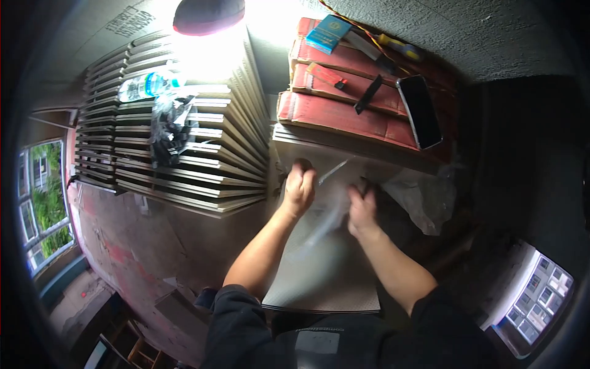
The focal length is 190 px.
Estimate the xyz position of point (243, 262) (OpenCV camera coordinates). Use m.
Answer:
(-0.130, 0.147, 0.338)

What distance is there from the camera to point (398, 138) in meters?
0.35

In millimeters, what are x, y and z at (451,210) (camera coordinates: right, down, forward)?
(526, 83, 560)

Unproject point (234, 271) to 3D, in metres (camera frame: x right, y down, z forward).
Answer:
(-0.148, 0.166, 0.329)

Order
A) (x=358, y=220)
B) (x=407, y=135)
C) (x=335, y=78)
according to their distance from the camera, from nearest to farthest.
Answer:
(x=335, y=78) < (x=407, y=135) < (x=358, y=220)

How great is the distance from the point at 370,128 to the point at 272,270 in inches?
13.71

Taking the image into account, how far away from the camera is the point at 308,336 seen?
0.24 m

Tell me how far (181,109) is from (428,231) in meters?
0.77

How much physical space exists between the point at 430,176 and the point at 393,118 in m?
0.31

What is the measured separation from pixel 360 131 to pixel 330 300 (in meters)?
0.50

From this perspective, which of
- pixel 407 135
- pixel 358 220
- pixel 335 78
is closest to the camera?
pixel 335 78

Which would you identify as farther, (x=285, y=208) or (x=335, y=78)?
(x=285, y=208)

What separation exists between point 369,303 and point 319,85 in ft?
2.12

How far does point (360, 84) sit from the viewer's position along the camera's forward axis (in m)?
0.33

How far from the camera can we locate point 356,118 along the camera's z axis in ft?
1.10

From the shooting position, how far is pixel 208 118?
337 millimetres

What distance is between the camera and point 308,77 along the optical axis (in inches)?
12.59

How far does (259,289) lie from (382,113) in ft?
1.41

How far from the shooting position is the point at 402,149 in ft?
1.19

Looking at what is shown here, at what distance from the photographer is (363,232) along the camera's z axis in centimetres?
40.3

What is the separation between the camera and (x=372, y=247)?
38.9 centimetres
